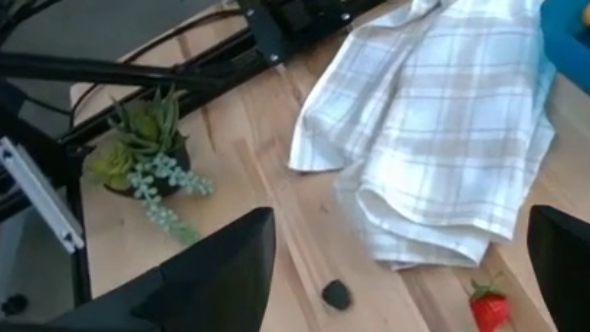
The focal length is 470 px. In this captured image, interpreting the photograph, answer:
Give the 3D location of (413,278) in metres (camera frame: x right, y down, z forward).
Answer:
(0.110, 0.104, 0.425)

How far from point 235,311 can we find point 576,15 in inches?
19.96

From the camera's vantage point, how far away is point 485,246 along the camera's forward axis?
393mm

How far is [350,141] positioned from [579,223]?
414 millimetres

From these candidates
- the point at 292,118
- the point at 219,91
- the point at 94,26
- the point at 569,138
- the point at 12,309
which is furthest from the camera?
the point at 94,26

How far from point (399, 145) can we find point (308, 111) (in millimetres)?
129

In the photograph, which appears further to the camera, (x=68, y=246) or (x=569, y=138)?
(x=68, y=246)

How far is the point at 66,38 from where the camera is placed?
2617 millimetres

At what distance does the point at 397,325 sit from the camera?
1.350 ft

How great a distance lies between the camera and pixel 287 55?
612 millimetres

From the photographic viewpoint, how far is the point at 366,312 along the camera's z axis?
429mm

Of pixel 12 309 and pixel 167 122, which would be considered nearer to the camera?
pixel 167 122

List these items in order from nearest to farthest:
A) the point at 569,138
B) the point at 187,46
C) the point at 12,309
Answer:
1. the point at 569,138
2. the point at 187,46
3. the point at 12,309

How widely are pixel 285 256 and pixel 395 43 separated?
0.280m

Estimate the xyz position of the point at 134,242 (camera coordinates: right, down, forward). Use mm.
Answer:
(-184, 88, 579)

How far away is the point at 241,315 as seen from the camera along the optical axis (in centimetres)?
8.8

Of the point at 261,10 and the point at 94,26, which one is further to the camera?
the point at 94,26

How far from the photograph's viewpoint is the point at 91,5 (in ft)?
8.812

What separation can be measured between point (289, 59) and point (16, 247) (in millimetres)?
1585

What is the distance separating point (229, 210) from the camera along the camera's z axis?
54.6 centimetres

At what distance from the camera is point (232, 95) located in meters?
0.632

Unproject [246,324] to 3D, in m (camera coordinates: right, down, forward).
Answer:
(-0.009, 0.030, 0.091)

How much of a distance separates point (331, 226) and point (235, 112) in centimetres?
21.9
